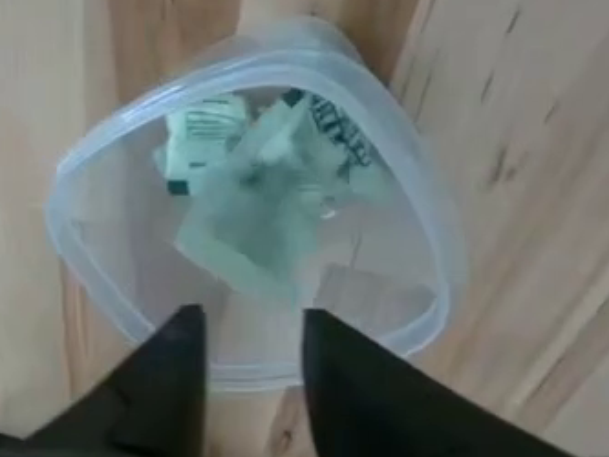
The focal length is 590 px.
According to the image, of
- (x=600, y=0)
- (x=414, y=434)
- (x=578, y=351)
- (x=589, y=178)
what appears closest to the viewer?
(x=414, y=434)

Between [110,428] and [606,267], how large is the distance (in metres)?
0.186

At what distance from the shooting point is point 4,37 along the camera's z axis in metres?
0.172

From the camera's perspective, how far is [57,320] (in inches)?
9.78

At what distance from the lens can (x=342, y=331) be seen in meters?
0.095

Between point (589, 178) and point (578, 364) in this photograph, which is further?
point (578, 364)

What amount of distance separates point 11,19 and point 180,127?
0.062m

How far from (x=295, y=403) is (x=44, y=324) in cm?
11.8

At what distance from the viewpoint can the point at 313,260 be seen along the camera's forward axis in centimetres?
20.5

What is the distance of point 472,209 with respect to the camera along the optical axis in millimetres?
197

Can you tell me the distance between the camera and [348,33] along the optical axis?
0.544 ft

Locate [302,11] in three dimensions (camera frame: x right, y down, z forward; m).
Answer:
(-0.001, -0.059, 0.163)

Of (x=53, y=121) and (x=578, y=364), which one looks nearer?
(x=53, y=121)

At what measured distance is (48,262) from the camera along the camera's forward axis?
227 mm

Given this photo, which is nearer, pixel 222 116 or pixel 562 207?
pixel 222 116

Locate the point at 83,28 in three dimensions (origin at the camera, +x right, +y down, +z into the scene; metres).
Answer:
(-0.066, -0.060, 0.169)

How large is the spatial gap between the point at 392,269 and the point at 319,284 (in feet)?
0.084

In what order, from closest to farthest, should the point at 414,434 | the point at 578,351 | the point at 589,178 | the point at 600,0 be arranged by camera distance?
the point at 414,434 → the point at 600,0 → the point at 589,178 → the point at 578,351

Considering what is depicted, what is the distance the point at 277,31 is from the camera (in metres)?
0.165

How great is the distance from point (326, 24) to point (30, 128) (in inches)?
4.12

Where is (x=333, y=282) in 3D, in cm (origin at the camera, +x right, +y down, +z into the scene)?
(1.0, 1.9, 21.2)

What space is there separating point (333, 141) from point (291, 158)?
0.044 ft

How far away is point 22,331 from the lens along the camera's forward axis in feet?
0.837
